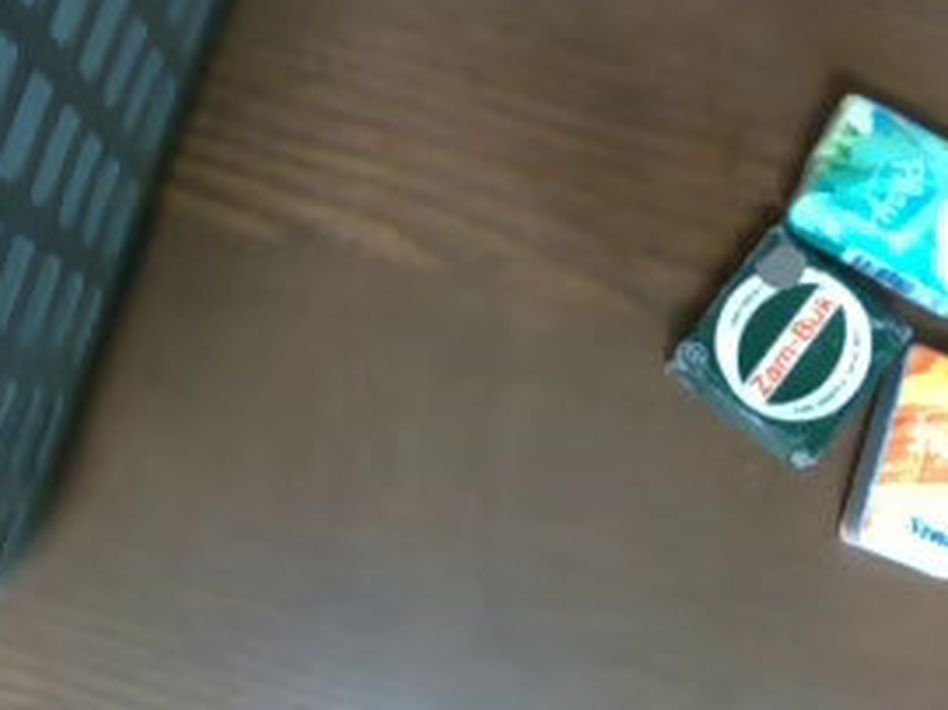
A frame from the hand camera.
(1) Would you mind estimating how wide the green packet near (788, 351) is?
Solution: 2.5 inches.
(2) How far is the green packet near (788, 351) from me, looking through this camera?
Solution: 15.8 inches.
